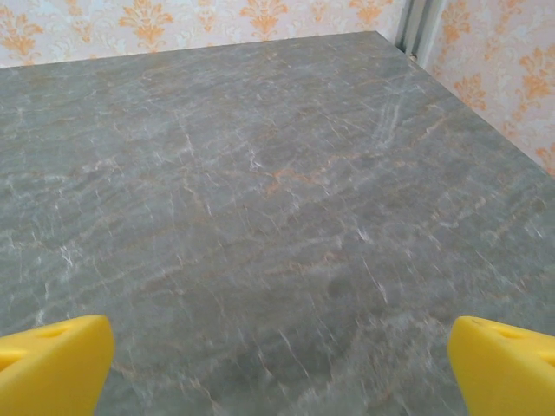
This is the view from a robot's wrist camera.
Tell me how far into the scene the surface at x=513, y=62 sits, measured from the camera. -> around 341 mm
What's the as-the-crow-flies distance from the surface at x=49, y=261 to the surface at x=13, y=312? -> around 33 mm
Let me know the depth of the surface at x=529, y=100. -> around 332 mm
Camera-wise, the surface at x=533, y=337 or the surface at x=13, y=312, which is closer? -> the surface at x=533, y=337
Range to the surface at x=308, y=390? -> around 158 mm
Now find how far the surface at x=533, y=337 is from the surface at x=513, y=62. -> around 364 mm
What is the Euclidean distance between the surface at x=529, y=100 and the surface at x=58, y=232? -> around 425 mm
